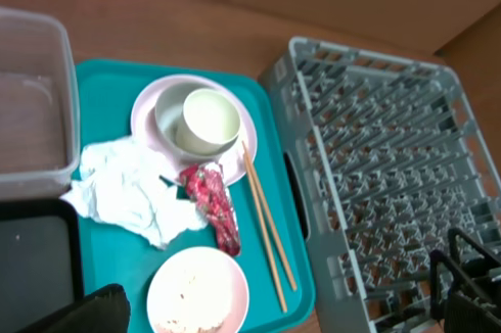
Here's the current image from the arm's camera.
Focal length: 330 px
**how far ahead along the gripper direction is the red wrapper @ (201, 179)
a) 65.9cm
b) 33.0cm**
b)

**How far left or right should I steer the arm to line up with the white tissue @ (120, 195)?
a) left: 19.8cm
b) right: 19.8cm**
a)

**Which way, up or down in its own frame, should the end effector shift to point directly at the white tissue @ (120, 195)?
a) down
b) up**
a)

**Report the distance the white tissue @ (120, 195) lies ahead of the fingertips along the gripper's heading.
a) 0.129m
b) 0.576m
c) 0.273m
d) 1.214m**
c)

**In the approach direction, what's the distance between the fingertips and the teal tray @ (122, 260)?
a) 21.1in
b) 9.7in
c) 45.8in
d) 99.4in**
b)

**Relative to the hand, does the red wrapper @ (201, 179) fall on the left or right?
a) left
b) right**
a)

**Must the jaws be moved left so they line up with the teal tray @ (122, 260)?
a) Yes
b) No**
a)

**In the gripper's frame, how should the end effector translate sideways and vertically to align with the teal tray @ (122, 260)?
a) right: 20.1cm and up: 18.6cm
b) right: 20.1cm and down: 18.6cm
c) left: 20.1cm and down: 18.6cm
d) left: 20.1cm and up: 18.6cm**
c)

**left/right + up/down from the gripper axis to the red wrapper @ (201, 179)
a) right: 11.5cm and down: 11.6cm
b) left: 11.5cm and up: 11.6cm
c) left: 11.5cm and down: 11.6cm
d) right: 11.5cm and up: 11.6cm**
c)

